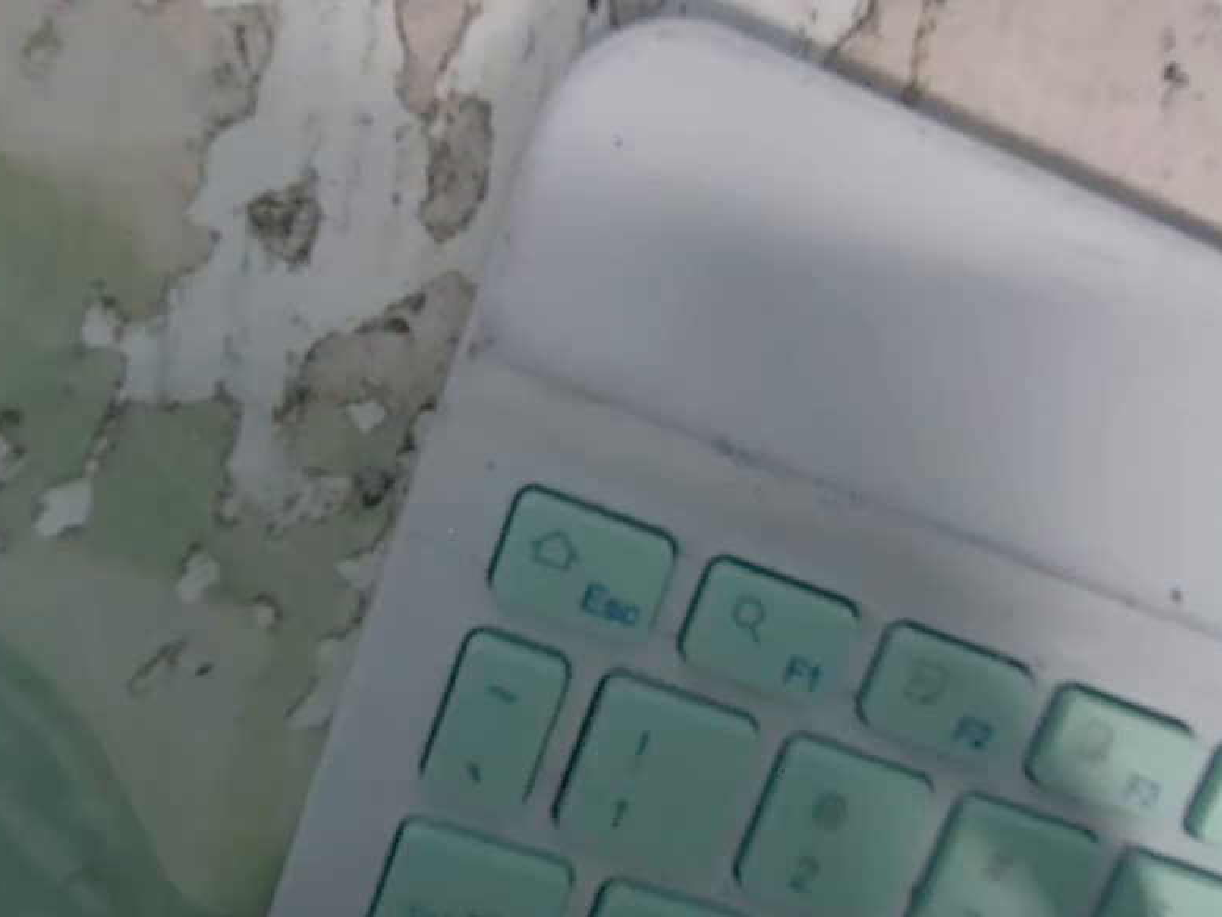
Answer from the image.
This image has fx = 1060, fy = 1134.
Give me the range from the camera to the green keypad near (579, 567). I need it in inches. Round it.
I'd say 3 in.

